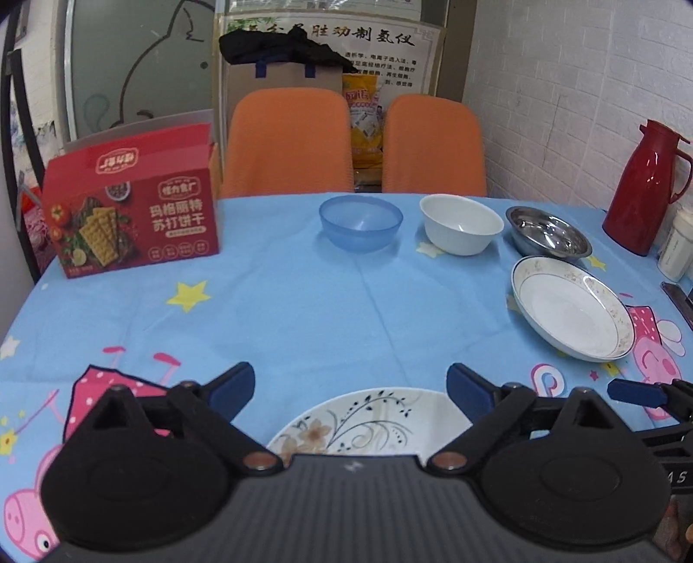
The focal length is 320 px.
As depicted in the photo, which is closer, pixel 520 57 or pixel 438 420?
pixel 438 420

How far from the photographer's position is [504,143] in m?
1.049

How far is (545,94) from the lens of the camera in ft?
2.571

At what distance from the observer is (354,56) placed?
3.573ft

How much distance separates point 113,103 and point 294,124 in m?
1.002

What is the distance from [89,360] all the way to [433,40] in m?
1.538

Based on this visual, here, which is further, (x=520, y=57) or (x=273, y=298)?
(x=520, y=57)

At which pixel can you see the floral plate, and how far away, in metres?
[368, 422], 0.198 metres

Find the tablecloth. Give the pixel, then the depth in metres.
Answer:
(302, 303), 0.310 metres

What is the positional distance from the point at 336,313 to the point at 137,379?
192 mm

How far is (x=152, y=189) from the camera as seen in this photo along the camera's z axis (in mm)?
283

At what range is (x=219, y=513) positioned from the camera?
0.136 ft

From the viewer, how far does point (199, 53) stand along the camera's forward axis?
0.952 meters

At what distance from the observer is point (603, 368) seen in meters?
0.265

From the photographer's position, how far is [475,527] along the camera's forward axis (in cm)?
4.0

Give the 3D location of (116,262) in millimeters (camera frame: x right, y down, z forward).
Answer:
(-294, -31, 313)

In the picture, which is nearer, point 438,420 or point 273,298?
point 438,420

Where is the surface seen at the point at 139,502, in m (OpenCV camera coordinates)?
(-0.039, 0.039, 0.038)

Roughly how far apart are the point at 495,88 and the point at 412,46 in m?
0.401
